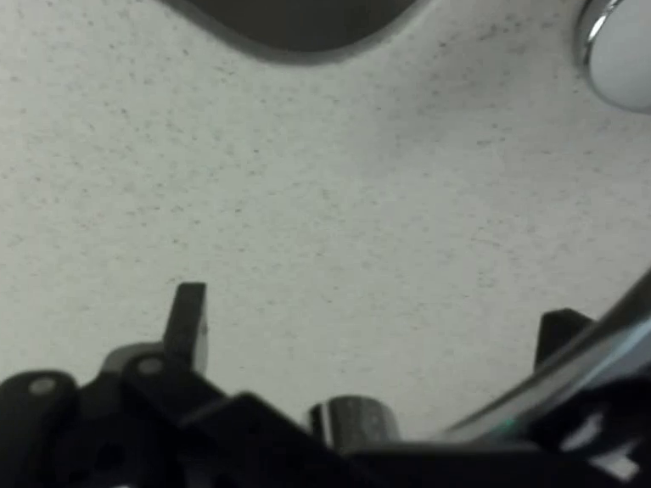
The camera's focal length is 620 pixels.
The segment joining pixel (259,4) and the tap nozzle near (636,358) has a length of 0.154 m.
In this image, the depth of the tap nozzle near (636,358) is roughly 0.116 m.
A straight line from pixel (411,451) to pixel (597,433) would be 0.045 m long.
